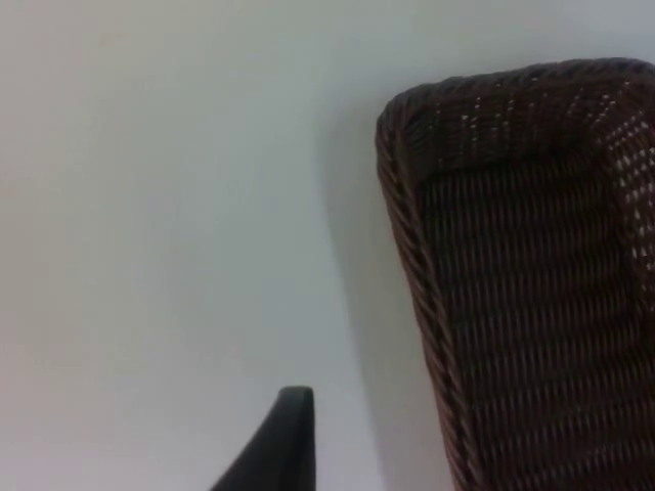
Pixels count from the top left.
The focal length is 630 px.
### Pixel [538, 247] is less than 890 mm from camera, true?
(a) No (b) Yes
b

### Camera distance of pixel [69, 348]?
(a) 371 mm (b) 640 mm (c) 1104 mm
a

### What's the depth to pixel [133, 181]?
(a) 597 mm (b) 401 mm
b

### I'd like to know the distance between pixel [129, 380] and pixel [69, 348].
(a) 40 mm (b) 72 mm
a

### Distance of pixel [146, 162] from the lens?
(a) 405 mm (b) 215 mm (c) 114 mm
a

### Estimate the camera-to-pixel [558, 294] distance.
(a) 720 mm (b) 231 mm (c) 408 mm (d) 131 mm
c

